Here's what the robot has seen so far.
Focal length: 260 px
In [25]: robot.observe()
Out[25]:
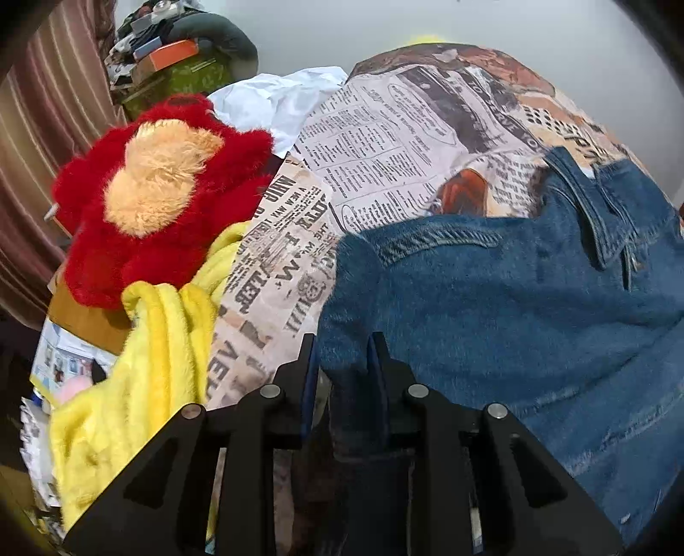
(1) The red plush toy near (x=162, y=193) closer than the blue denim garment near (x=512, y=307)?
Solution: no
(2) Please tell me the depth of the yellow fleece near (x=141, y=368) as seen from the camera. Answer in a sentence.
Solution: The distance between the lens and the yellow fleece near (x=141, y=368) is 118 millimeters.
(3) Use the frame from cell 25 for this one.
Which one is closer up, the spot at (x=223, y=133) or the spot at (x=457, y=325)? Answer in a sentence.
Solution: Looking at the spot at (x=223, y=133) and the spot at (x=457, y=325), the camera sits closer to the spot at (x=457, y=325).
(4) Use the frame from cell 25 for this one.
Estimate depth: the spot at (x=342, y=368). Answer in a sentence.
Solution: The distance from the camera to the spot at (x=342, y=368) comes out to 103 millimeters.
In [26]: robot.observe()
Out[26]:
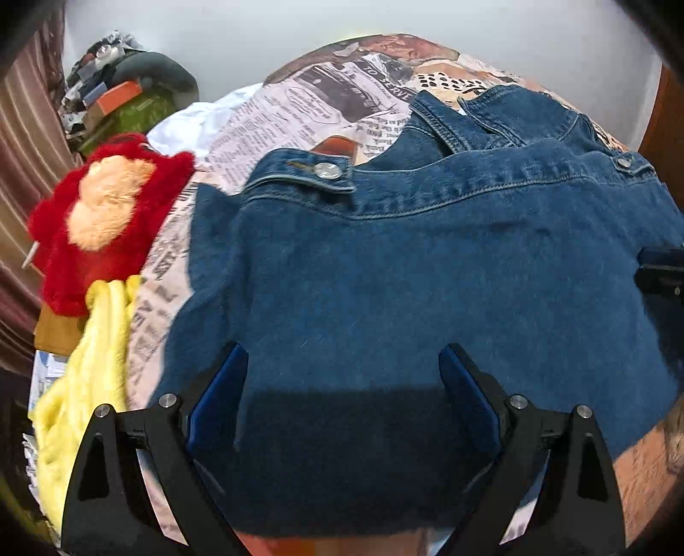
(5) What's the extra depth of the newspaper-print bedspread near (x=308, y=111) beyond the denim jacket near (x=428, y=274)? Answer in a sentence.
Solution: The depth gap between the denim jacket near (x=428, y=274) and the farther newspaper-print bedspread near (x=308, y=111) is 157 millimeters.
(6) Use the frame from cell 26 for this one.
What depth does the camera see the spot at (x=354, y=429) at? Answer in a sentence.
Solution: The camera is separated from the spot at (x=354, y=429) by 97 millimeters.
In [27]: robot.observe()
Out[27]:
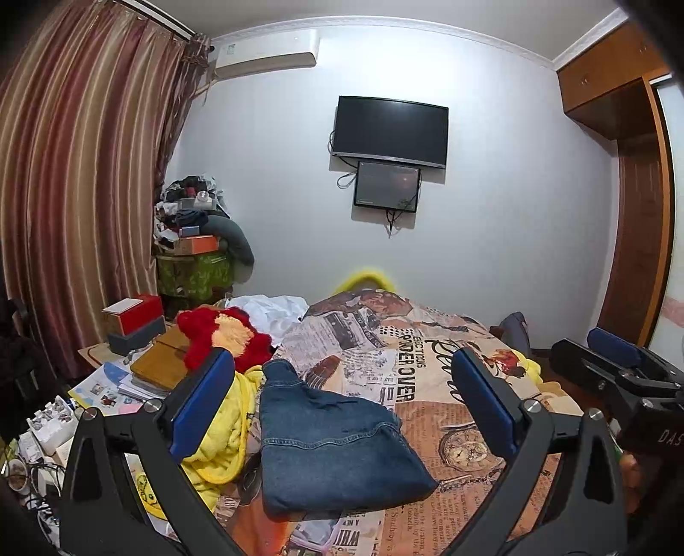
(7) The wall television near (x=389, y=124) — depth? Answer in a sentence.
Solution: The depth of the wall television near (x=389, y=124) is 1469 millimeters.
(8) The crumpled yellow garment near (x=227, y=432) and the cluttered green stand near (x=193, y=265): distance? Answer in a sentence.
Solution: The crumpled yellow garment near (x=227, y=432) and the cluttered green stand near (x=193, y=265) sit about 1346 millimeters from each other.
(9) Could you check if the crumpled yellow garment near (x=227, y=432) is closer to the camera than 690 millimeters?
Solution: yes
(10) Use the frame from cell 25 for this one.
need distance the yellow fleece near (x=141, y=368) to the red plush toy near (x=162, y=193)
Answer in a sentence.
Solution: The distance from the yellow fleece near (x=141, y=368) to the red plush toy near (x=162, y=193) is 161 millimeters.
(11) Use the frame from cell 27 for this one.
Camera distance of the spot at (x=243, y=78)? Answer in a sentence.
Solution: Measured from the camera, the spot at (x=243, y=78) is 1567 millimeters away.
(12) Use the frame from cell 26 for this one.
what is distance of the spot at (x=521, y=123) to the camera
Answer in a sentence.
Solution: From where the picture was taken, the spot at (x=521, y=123) is about 161 millimeters away.
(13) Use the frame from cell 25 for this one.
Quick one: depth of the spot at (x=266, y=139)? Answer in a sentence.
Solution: The depth at the spot at (x=266, y=139) is 274 millimeters.
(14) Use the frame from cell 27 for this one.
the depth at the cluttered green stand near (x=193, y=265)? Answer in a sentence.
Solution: Seen from the camera, the cluttered green stand near (x=193, y=265) lies at a depth of 1441 millimeters.
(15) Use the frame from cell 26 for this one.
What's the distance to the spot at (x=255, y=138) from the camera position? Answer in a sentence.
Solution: The distance from the camera to the spot at (x=255, y=138) is 274 millimeters.
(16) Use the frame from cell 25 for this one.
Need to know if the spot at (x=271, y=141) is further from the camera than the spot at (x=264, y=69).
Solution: no
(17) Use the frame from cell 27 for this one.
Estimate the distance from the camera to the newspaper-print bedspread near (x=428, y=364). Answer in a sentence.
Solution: The camera is separated from the newspaper-print bedspread near (x=428, y=364) by 631 millimeters.
